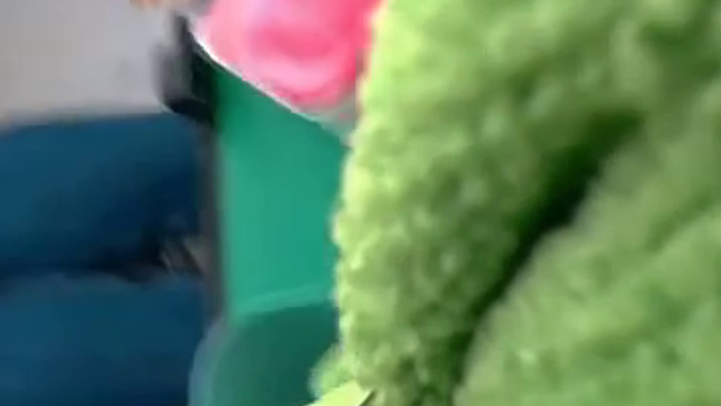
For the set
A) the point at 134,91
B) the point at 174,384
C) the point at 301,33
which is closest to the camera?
the point at 301,33

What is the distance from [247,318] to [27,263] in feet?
1.500

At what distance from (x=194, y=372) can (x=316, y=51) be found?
40.2 centimetres

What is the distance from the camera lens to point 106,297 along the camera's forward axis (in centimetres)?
72.5

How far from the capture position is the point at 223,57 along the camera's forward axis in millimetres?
491

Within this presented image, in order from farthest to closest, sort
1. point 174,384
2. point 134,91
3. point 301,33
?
point 134,91
point 174,384
point 301,33

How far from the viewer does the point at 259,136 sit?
0.560m

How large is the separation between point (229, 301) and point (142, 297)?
0.797 ft

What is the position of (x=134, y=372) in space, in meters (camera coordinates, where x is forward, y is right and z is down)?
(0.696, -0.232, 0.176)

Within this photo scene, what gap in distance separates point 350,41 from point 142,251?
1.424 feet

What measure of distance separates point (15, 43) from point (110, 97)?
42.9 centimetres

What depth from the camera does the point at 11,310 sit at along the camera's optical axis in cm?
70.3

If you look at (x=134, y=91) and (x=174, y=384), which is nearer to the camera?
(x=174, y=384)

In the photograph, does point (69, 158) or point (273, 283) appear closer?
point (273, 283)

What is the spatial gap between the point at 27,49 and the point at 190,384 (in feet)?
5.245

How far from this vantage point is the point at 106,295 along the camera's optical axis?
0.727 meters

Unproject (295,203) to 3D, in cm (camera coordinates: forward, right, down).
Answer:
(53.1, -5.0, 0.0)

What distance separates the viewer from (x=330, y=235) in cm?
51.2

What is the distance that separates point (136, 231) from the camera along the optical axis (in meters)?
0.765

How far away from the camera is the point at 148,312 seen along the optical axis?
0.720m

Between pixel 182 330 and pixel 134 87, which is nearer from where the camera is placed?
pixel 182 330

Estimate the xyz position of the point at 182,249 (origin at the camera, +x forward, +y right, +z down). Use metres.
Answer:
(0.802, -0.210, 0.056)

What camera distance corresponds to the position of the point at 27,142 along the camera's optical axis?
755mm
